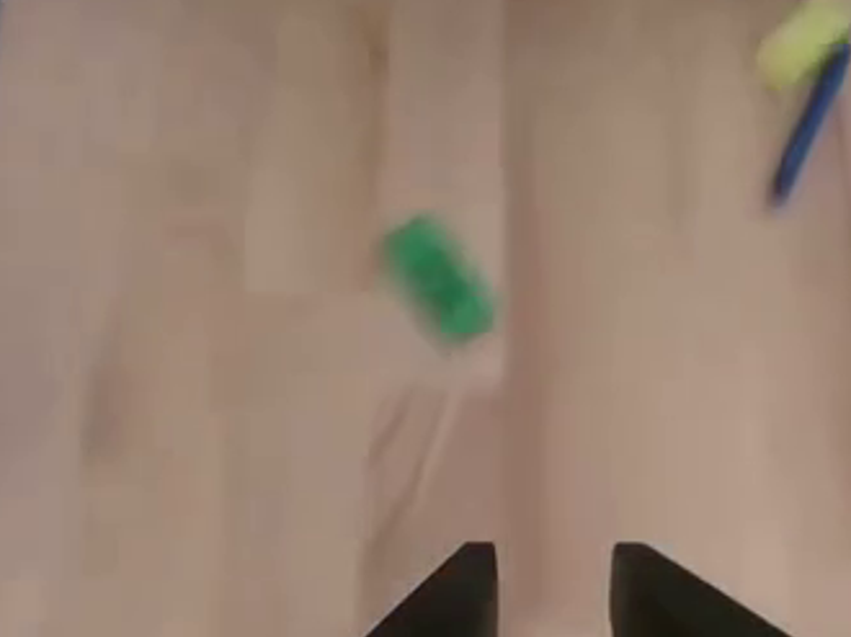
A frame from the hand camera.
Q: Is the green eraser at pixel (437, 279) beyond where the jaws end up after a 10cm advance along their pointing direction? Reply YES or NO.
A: YES
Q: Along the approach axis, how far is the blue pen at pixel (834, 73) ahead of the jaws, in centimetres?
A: 27.2
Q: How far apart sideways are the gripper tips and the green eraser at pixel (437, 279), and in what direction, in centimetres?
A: left 2.9
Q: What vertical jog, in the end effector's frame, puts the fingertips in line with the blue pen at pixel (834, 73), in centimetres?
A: up 7.5
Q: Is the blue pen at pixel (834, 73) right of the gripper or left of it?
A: right
